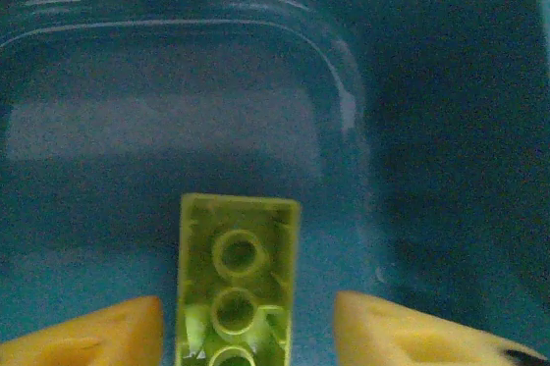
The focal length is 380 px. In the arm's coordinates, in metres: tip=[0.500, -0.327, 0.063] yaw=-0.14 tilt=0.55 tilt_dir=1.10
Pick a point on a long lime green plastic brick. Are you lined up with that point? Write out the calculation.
Long lime green plastic brick: at (238, 261)
Going straight down, the gripper lands at: (242, 305)
Offset right in the image: about 0.000 m
Offset up in the image: about 0.011 m
Image right, in the arm's axes = (cos(yaw), sin(yaw)) = (cos(-0.14), sin(-0.14)) = (0.990, -0.140)
Image up, in the arm's axes = (-sin(yaw), cos(yaw)) = (0.140, 0.990)
Move = offset right * image right + offset up * image up = 0.000 * (0.990, -0.140) + 0.011 * (0.140, 0.990) = (0.002, 0.011) m
New position = tip + move = (0.500, -0.327) + (0.002, 0.011) = (0.502, -0.316) m
Distance to move = sqrt(0.002^2 + 0.011^2) = 0.011 m
Lined up (within 0.02 m)? 0.011 < 0.02, so yes
